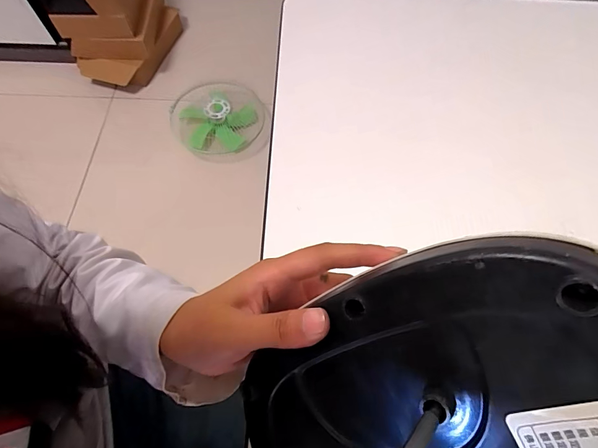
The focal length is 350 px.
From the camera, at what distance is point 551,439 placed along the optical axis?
12.4cm

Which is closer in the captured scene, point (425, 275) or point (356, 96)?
point (425, 275)

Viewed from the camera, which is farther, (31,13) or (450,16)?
(31,13)

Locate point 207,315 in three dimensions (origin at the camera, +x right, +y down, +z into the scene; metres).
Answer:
(-0.051, 0.051, 0.200)

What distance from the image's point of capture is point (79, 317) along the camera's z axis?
27.8cm

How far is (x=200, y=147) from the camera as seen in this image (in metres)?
1.18

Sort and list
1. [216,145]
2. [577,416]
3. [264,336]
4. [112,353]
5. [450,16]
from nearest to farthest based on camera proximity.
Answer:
[577,416] < [264,336] < [112,353] < [450,16] < [216,145]

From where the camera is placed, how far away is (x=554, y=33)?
21.41 inches

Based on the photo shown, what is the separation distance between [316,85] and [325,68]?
0.05 meters

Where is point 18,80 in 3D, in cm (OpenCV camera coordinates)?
(-106.5, -54.3, 134.6)

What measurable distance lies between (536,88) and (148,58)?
1244mm

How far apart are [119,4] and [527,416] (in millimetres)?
1474

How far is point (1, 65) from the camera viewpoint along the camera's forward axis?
1331mm

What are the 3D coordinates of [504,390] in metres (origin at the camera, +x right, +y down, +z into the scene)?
(0.076, 0.061, 0.131)

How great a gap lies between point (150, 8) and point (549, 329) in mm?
1515

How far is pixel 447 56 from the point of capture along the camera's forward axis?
1.980ft

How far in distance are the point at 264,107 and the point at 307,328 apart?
1314 mm

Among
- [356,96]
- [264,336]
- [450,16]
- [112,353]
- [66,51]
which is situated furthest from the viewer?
[66,51]

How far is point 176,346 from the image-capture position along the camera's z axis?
0.20 m

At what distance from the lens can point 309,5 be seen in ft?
1.73

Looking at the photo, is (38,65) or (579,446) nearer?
(579,446)

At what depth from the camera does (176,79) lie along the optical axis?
54.49 inches

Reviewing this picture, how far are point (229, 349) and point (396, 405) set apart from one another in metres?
0.09
